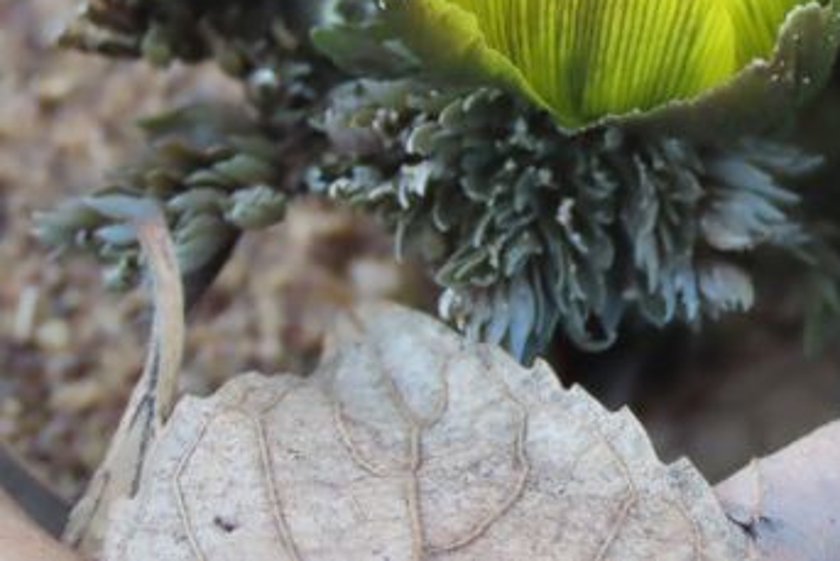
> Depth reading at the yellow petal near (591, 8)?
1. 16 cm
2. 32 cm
1
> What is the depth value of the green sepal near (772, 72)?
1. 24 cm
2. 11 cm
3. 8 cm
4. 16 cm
4
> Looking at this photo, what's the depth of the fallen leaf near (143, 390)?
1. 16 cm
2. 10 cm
1
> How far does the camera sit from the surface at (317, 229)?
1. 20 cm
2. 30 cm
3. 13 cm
1
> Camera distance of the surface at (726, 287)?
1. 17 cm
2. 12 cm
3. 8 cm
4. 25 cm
1
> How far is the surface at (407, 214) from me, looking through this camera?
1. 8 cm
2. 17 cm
2
